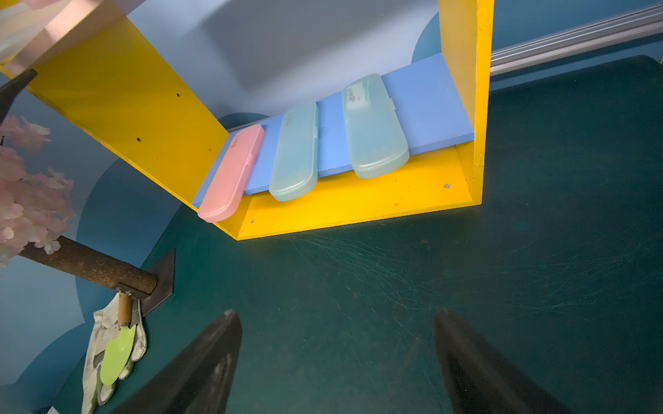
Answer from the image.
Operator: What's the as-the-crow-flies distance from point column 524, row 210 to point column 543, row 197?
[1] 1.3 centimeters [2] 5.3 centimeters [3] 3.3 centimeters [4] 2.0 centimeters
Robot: [3]
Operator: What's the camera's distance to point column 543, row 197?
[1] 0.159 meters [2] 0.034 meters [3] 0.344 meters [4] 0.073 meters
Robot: [3]
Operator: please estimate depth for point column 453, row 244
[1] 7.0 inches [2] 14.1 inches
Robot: [2]
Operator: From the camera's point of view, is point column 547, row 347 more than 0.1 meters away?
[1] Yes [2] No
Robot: [1]
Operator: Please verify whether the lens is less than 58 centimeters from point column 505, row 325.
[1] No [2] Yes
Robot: [2]
